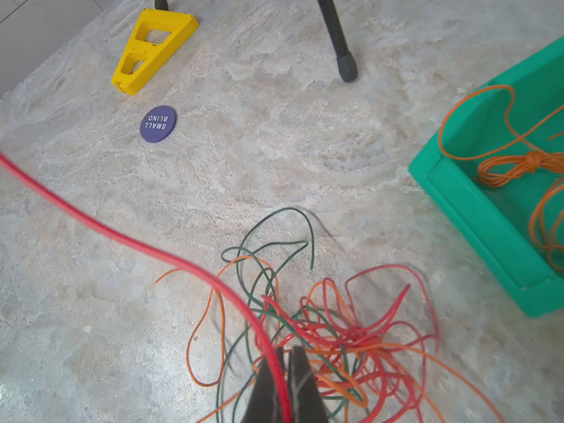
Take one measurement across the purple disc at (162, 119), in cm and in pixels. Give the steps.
Actual span ≈ 4.9 cm
Edge pixels: (144, 138), (173, 109)
Span in pixels = √((173 − 144)² + (138 − 109)²) = 41 px
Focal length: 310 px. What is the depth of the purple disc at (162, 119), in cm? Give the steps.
Distance from the camera = focal length × actual span / span in pixels = 310 × 4.9 / 41 = 37.0 cm
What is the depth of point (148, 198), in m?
0.349
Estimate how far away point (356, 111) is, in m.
0.319
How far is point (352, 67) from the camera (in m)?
0.319
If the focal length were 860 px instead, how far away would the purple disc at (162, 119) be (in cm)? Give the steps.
Distance from the camera = focal length × actual span / span in pixels = 860 × 4.9 / 41 = 102.8 cm
